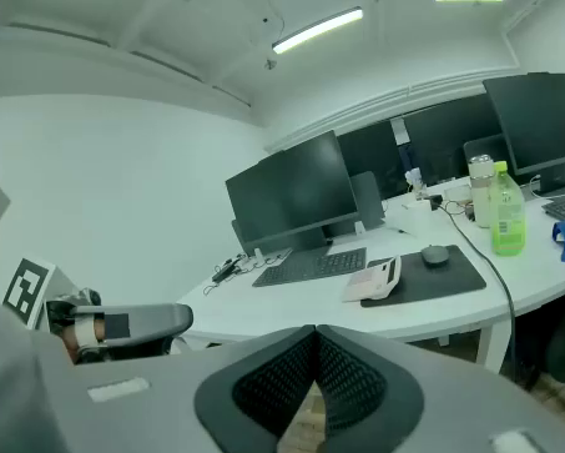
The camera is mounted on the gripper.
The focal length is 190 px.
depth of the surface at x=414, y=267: 0.37 m
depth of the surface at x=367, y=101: 2.58 m
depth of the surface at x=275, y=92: 3.31 m
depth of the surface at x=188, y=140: 2.24 m
